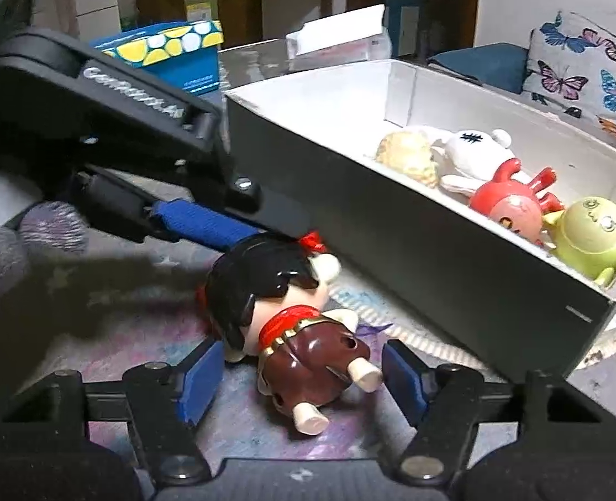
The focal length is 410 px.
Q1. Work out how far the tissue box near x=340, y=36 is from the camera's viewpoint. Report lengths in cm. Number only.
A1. 46.9

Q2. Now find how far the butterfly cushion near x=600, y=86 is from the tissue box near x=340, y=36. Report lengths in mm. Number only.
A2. 1258

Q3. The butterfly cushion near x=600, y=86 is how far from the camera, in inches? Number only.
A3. 44.4

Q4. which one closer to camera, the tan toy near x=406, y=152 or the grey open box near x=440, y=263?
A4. grey open box

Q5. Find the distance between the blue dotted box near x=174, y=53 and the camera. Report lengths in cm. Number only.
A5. 42.6

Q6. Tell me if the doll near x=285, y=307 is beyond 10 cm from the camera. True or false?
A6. True

